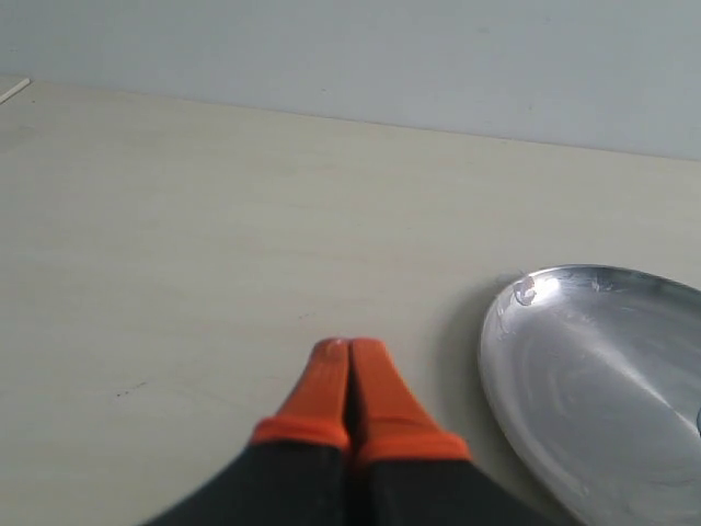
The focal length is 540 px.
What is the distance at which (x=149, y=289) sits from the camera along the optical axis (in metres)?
0.375

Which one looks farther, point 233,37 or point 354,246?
point 233,37

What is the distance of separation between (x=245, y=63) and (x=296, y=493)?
61.7cm

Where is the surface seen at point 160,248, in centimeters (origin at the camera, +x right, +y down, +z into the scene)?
(-14.3, 0.7, 41.3)

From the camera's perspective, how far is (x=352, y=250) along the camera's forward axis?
1.442 ft

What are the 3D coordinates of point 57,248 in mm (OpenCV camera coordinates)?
(-213, 7, 399)

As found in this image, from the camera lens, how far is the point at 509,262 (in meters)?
0.450

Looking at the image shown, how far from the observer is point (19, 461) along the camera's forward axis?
26.6 cm

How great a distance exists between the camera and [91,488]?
0.850ft

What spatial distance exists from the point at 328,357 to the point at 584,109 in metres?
0.638

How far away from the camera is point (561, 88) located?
63.3 cm

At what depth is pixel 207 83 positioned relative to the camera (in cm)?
64.0

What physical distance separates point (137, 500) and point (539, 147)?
570mm

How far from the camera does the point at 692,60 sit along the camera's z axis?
2.002 feet

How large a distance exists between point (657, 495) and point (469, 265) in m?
0.202

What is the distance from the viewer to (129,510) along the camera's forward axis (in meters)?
0.253

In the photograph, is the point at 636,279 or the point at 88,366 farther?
the point at 636,279

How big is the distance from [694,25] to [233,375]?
23.76 inches

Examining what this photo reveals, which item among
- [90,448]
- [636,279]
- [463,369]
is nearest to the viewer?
[90,448]

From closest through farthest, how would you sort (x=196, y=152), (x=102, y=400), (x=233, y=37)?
(x=102, y=400)
(x=196, y=152)
(x=233, y=37)

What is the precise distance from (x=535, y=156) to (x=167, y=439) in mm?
512

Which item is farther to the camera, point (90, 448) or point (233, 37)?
point (233, 37)

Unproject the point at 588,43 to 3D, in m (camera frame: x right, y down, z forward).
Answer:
(0.266, -0.216, 0.602)
